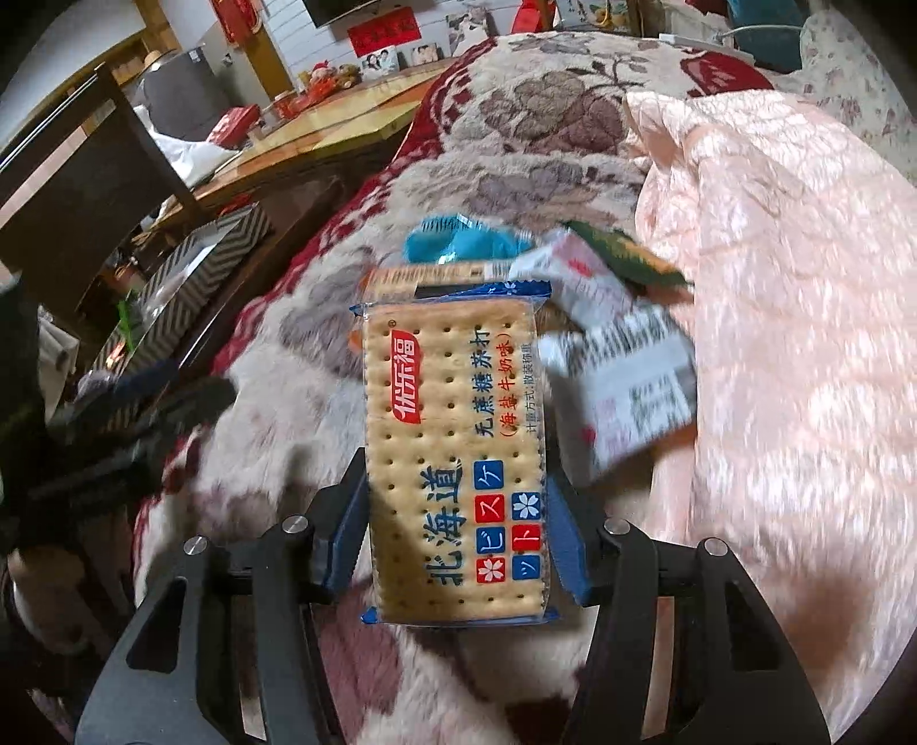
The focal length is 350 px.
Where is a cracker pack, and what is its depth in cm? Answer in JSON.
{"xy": [453, 459], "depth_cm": 10.2}
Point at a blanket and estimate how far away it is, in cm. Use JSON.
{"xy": [287, 356], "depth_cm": 21.7}
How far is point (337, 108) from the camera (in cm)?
81.4
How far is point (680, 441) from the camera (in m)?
0.118
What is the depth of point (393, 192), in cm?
31.9
